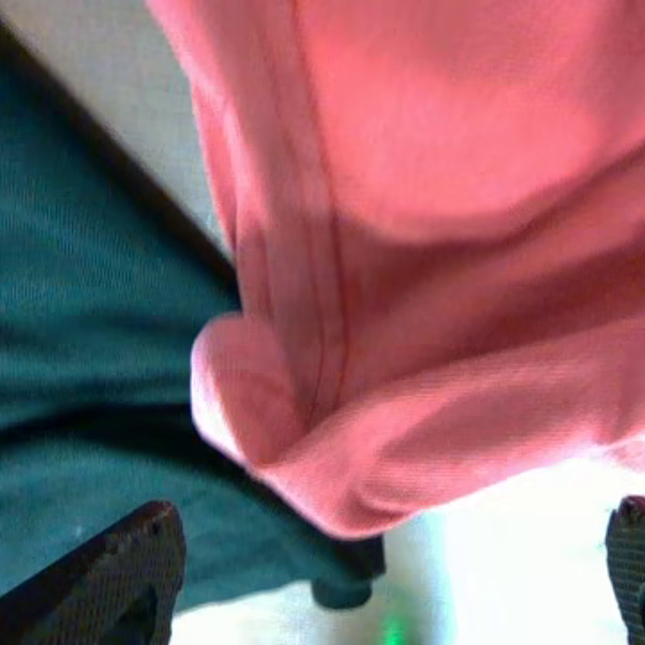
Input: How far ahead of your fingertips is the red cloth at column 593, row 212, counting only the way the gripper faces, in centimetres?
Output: roughly 6.3 centimetres
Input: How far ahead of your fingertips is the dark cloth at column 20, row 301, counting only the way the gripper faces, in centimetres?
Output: roughly 8.1 centimetres
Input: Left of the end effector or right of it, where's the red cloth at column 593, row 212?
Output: right
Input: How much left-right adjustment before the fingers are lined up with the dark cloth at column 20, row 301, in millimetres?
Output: 108 millimetres left
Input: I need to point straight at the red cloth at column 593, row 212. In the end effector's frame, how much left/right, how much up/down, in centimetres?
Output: 4.7 centimetres right; 3.6 centimetres up
